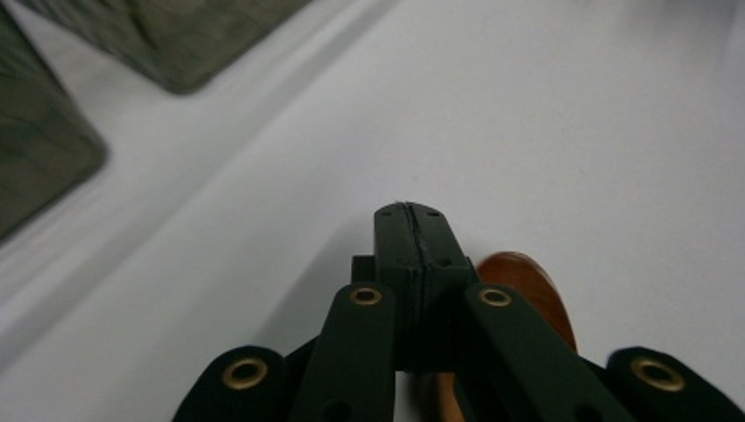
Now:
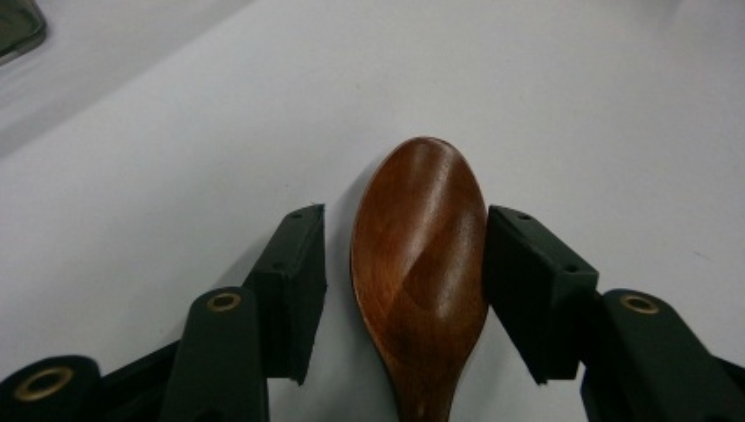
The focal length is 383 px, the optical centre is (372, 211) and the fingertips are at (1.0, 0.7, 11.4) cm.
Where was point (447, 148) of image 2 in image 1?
[529, 263]
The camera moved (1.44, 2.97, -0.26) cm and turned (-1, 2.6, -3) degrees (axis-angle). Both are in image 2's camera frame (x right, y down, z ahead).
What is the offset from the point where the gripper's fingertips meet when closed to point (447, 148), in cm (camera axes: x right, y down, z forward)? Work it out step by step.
In image 1: (529, 263)
Lens distortion: small
With the camera's turn undone = (529, 263) rotated by (1, -2.6, 3) degrees = (506, 263)
Parallax in y = 263 - 148 = 115 px
Pixels from centre = 263 - 211 = 52 px
Depth = (focal length * move down - pixels from centre * move ahead) / parallax = (383 * 2.97 - 52 * (-0.26)) / 115 = (1137.51 - (-13.52)) / 115 = 1151.03 / 115 = 10.0 cm
Right of the camera = (x - centre x) * depth / focal length = (447 - 372) * 10.0 / 383 = 2.0 cm
Down from the camera = (y - centre y) * depth / focal length = (148 - 211) * 10.0 / 383 = -1.6 cm
Offset = (right, down, depth) - fingertips = (2.0, -1.6, 10.0) - (1.0, 0.7, 11.4) = (1.0, -2.3, -1.4) cm
If I closed now, would that point be between the fingertips? no
